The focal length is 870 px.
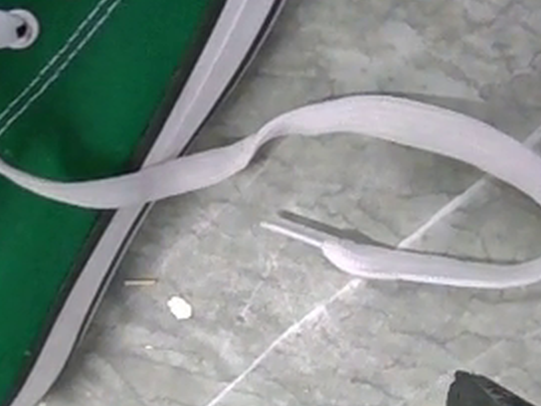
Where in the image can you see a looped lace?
[418,130]

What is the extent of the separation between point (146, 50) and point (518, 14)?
8.7 cm

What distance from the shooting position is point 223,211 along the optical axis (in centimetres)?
24.5

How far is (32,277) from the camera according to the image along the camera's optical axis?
0.755 ft

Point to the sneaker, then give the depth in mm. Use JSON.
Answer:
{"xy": [36, 170], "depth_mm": 218}

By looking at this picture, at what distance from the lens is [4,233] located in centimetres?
22.3

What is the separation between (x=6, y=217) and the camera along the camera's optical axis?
22.1cm

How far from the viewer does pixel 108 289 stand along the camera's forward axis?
10.42 inches

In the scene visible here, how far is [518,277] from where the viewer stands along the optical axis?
0.21 metres

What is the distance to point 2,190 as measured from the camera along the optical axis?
8.55 inches

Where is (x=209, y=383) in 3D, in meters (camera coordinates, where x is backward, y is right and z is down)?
(-0.255, -0.018, 0.054)

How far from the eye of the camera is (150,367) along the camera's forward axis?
26.3 cm

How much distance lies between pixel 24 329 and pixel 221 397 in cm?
6.1

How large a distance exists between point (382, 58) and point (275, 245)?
58 millimetres

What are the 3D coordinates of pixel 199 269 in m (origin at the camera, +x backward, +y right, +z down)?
(-0.251, -0.021, 0.020)

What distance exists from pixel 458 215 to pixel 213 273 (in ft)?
0.24
